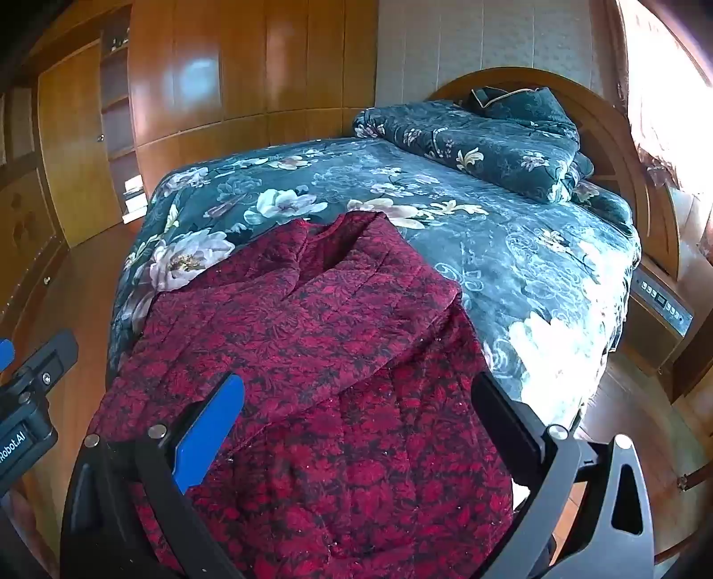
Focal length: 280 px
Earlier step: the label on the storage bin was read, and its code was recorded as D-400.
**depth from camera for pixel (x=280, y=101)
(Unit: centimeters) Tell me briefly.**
Approximately 175.1 centimetres.

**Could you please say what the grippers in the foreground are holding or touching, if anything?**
Apparently the dark red patterned fabric

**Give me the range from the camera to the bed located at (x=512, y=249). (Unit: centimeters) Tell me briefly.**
Estimated at 47.0 centimetres.

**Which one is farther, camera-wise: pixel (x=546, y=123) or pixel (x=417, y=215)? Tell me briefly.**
Looks like pixel (x=546, y=123).

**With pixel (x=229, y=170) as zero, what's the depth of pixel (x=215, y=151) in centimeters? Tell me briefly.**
86.4 centimetres behind.

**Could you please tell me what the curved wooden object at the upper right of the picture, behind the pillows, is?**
A wooden headboard

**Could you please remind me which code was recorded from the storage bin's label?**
The code recorded from the storage bin's label was D-400.

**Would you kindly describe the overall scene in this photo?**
The photo shows a bedroom with wooden cabinets and a bed covered in teal floral bedding. A dark red, floral-patterned quilted item is spread over the near side of the bed, with robot grippers in the foreground. Light comes in through a curtained window on the right.

